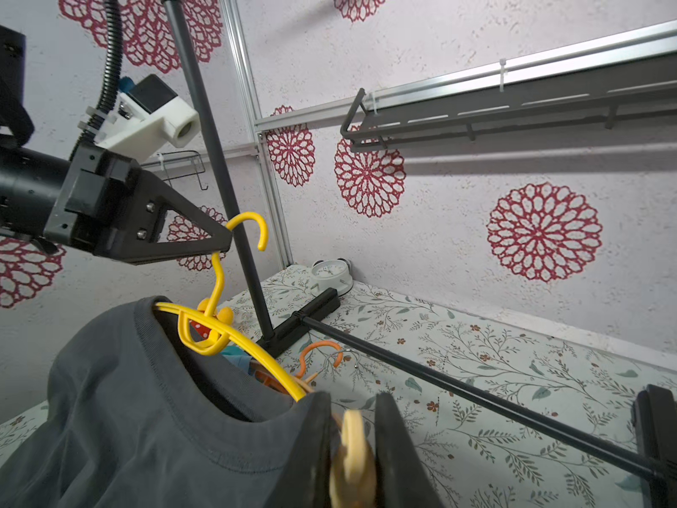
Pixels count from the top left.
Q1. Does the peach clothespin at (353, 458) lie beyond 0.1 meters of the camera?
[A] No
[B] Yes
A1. A

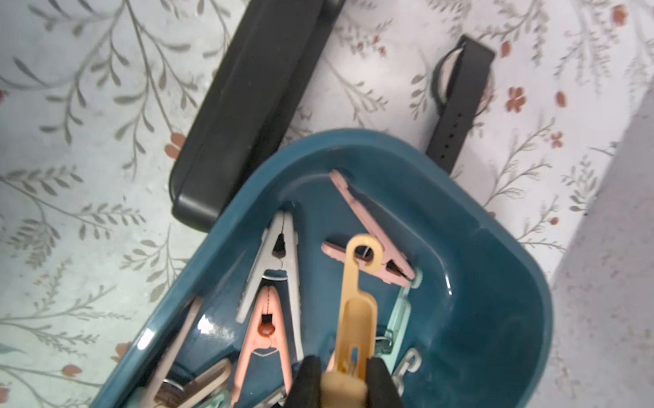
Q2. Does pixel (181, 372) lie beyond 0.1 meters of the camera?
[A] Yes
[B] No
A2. A

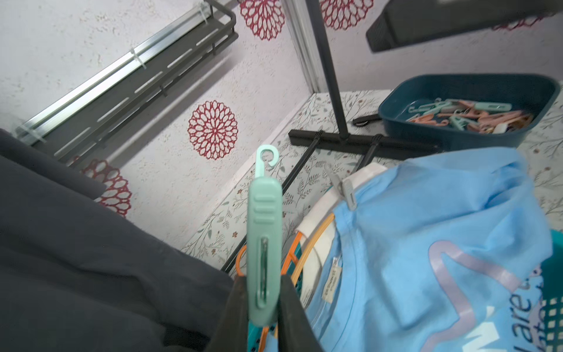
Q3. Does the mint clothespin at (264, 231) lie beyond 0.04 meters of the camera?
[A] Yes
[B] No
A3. A

